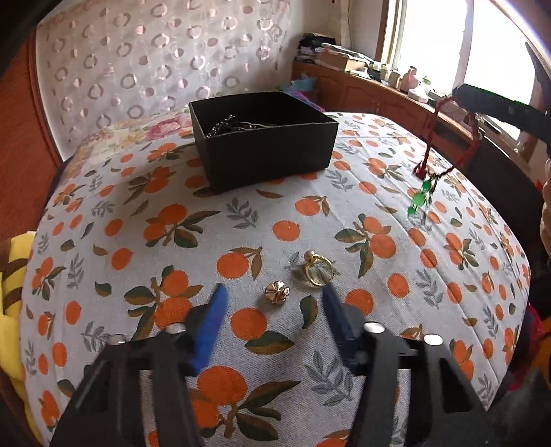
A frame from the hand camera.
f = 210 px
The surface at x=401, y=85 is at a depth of 109 centimeters.
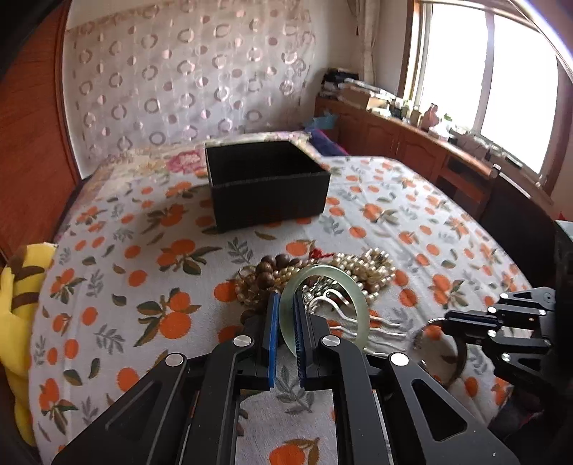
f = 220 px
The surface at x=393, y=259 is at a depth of 22 centimeters.
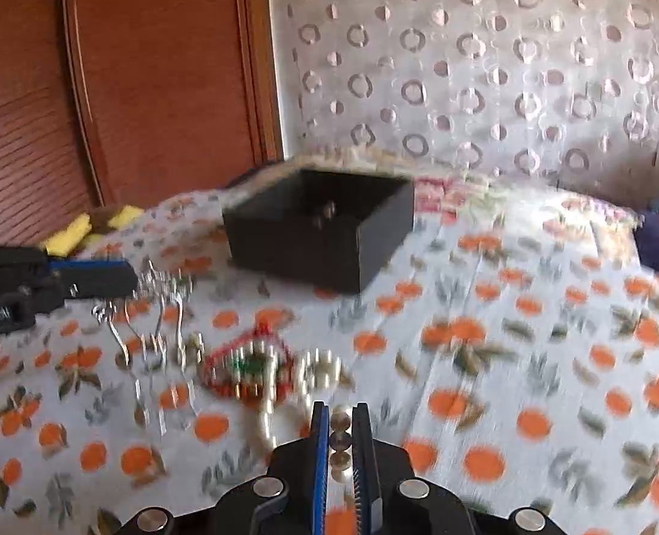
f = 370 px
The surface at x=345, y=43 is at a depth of 196 centimeters.
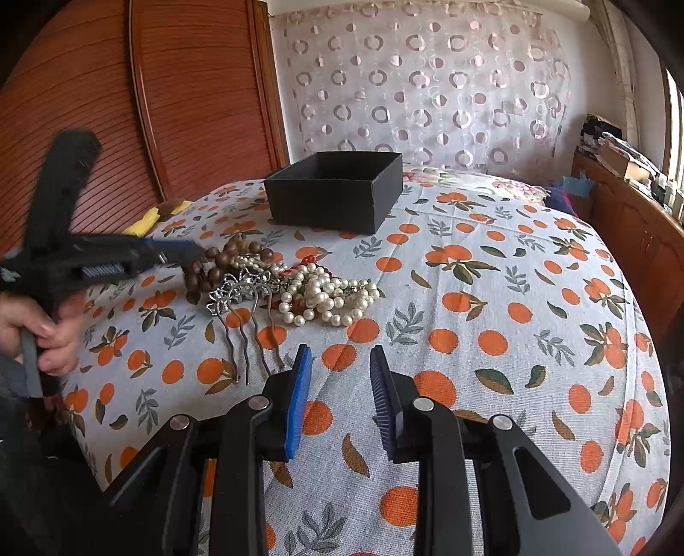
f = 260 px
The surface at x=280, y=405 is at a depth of 8 centimeters.
